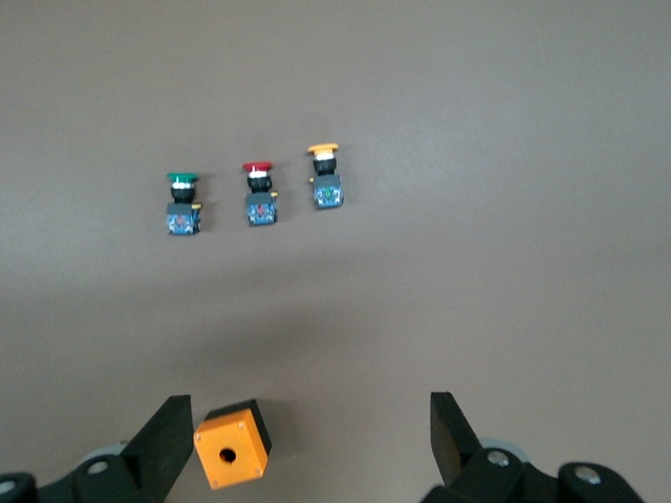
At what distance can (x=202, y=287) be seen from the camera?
21.85 inches

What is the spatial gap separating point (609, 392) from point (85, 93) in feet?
2.668

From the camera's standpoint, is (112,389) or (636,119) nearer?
(636,119)

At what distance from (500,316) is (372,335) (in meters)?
0.175

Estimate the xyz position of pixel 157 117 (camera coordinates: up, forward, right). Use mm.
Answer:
(178, 529, -236)

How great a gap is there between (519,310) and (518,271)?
0.053 metres

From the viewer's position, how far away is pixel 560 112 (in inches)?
20.15

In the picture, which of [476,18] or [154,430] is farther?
[476,18]

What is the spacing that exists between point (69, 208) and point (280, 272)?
0.985 ft

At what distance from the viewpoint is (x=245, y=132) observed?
529 millimetres

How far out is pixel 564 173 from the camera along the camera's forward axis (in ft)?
1.708

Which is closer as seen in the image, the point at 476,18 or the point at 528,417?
the point at 476,18

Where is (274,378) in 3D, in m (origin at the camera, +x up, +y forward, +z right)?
(-0.176, 0.568, -0.089)

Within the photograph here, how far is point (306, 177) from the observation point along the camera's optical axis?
0.534 metres

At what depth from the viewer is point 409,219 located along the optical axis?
1.756 ft

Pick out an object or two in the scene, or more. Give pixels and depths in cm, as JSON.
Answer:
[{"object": "table", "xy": [309, 441], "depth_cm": 57.8}]

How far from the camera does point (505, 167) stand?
0.522 meters

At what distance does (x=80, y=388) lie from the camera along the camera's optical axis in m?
0.578
